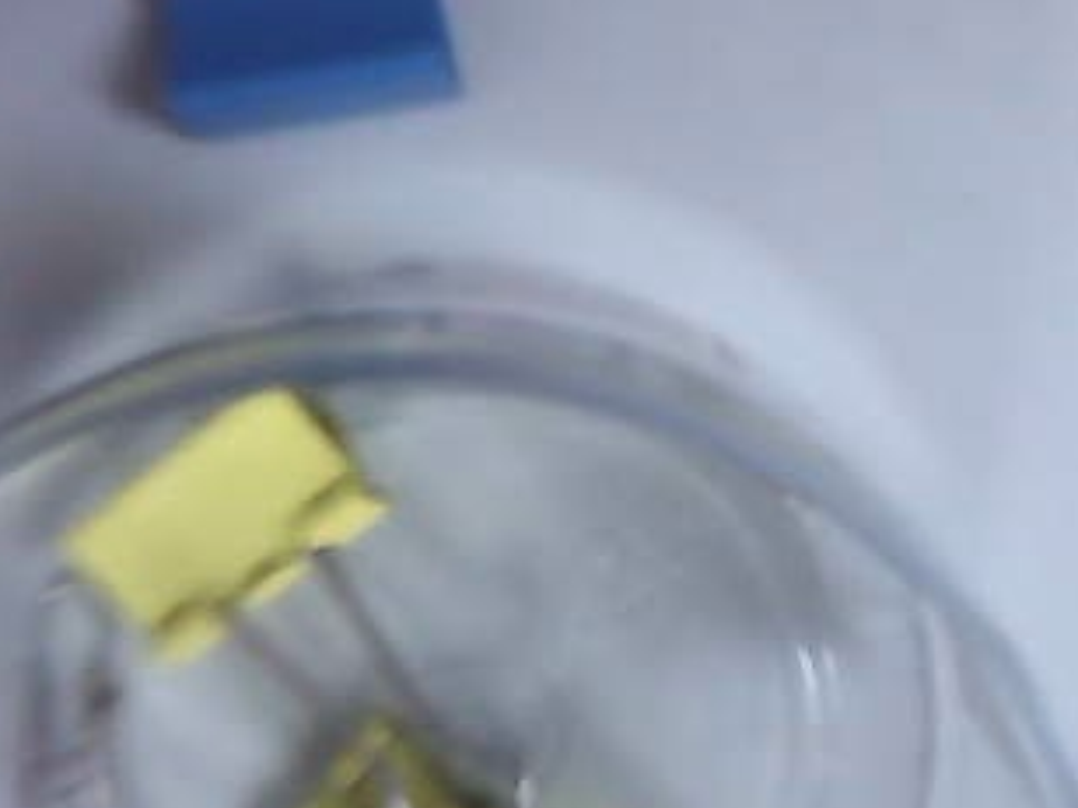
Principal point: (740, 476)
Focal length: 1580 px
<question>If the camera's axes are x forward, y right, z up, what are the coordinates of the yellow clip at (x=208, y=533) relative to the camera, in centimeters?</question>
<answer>(14.8, -4.9, -0.5)</answer>
